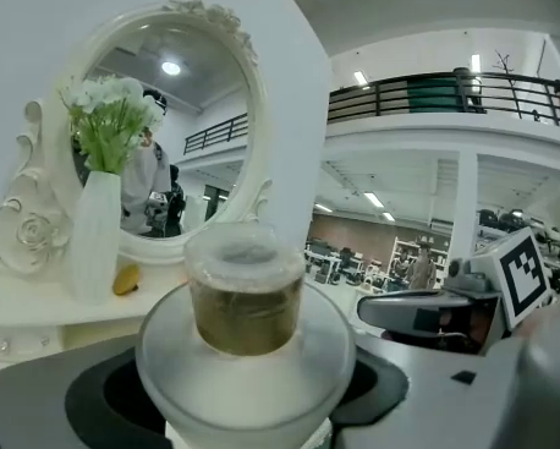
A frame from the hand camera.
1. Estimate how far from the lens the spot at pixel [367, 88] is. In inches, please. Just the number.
106.4
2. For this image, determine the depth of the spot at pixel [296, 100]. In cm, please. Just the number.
66.8
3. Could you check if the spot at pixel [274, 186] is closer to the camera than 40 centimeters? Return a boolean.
false
